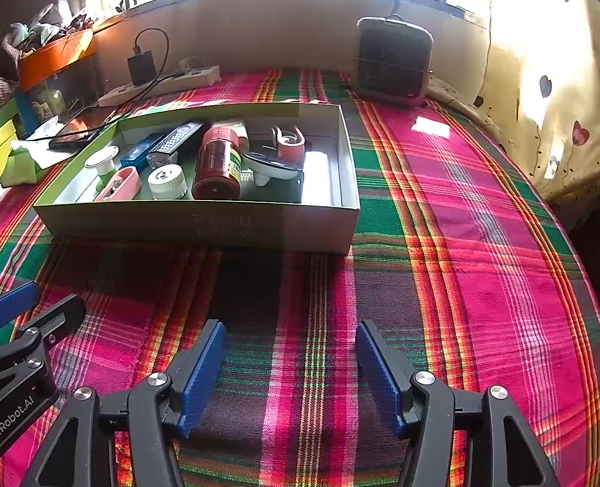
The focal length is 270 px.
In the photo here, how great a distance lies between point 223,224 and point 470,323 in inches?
5.92

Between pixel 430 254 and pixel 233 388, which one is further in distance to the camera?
pixel 430 254

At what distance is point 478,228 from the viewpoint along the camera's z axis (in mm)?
177

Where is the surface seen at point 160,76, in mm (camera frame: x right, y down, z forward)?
(-275, -342, 411)

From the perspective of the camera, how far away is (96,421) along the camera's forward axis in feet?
0.150

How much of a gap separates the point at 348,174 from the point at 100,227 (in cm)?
17.1

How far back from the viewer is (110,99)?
38.0 centimetres

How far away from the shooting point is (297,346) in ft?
0.392

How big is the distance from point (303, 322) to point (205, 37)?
606 mm

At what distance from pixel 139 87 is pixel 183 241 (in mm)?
442

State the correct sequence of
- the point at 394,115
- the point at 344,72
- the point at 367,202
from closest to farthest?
the point at 367,202, the point at 394,115, the point at 344,72

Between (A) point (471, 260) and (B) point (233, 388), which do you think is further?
(A) point (471, 260)

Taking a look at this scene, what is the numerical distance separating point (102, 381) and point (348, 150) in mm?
201

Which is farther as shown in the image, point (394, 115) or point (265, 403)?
point (394, 115)

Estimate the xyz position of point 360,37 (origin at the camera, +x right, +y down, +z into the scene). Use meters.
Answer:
(0.087, -0.289, 0.288)

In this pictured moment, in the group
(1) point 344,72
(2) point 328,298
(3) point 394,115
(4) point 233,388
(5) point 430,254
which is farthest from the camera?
(1) point 344,72

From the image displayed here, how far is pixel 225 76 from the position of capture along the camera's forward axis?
0.448 m

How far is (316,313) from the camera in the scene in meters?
0.131

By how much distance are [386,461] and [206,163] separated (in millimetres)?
191

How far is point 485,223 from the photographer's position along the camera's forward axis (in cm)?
18.2

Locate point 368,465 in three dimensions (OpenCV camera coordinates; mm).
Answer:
(30, 92, 82)

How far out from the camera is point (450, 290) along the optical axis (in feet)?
0.461

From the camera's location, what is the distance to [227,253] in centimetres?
15.4
